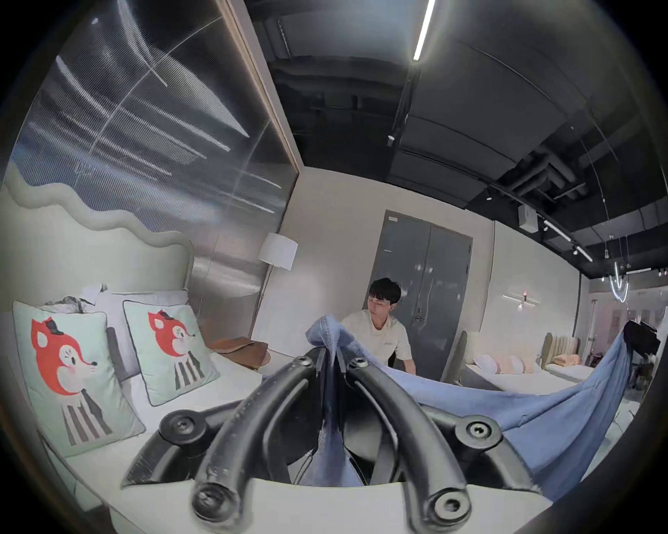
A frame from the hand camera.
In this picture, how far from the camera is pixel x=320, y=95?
221 centimetres
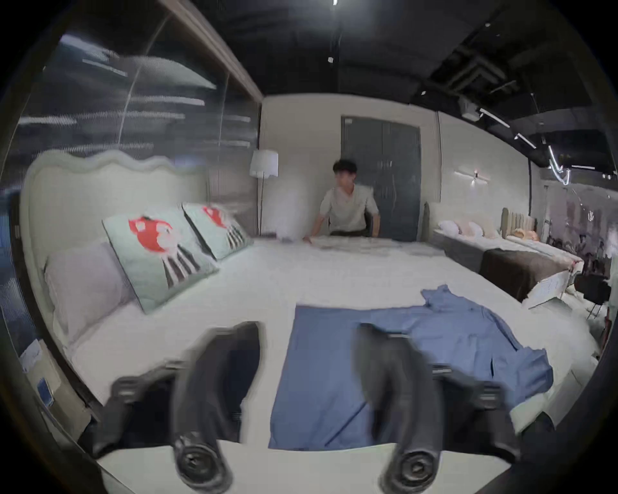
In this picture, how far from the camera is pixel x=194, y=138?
123 centimetres
